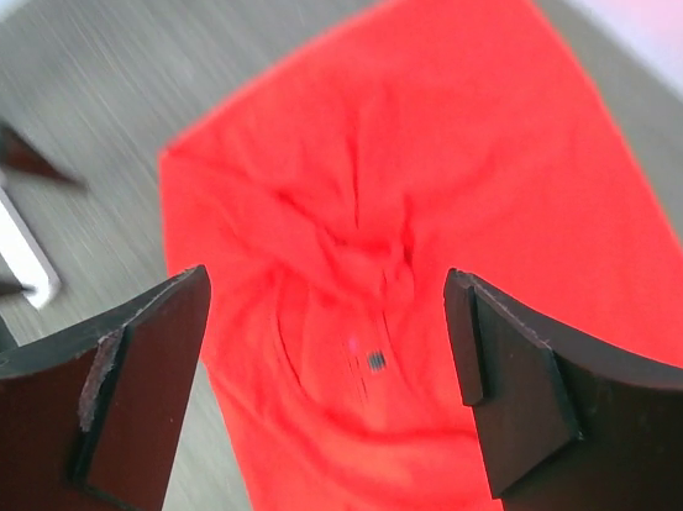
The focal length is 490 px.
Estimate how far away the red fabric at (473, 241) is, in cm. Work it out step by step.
Actual size ≈ 47.1 cm
Edges: (215, 390), (628, 153)
Size in the image = sqrt((628 - 215)^2 + (390 - 153)^2) = 476 px
Depth = focal length * actual size / size in the image = 490 * 47.1 / 476 = 48.5 cm
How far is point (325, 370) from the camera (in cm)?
45.9
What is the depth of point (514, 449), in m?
0.098
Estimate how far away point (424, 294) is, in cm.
46.6
